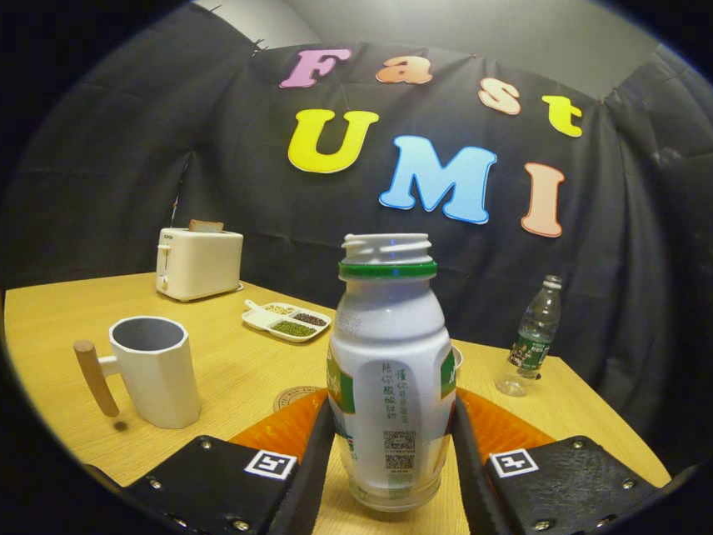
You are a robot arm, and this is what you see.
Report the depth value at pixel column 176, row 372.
17 centimeters

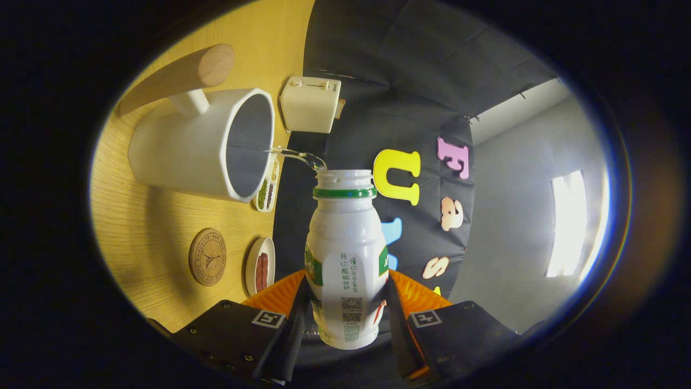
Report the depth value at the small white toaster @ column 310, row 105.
41 centimeters

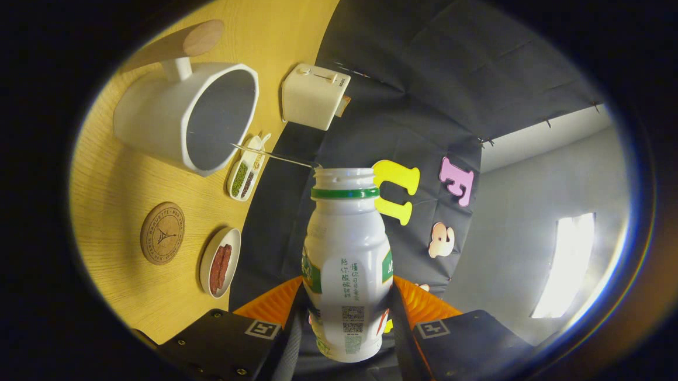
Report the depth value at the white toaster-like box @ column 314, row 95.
43 centimeters

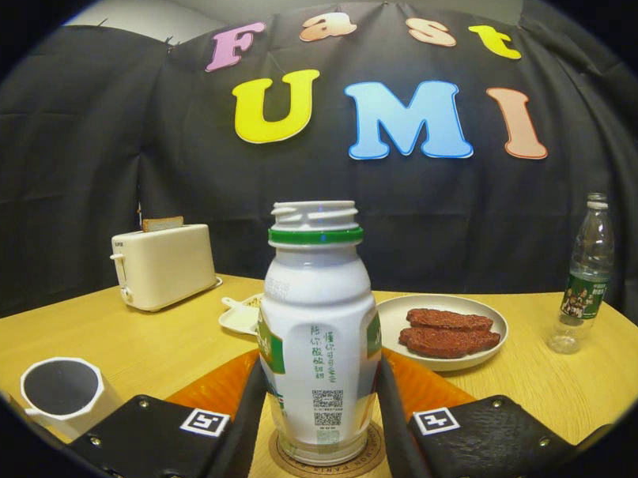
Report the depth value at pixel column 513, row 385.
16 centimeters

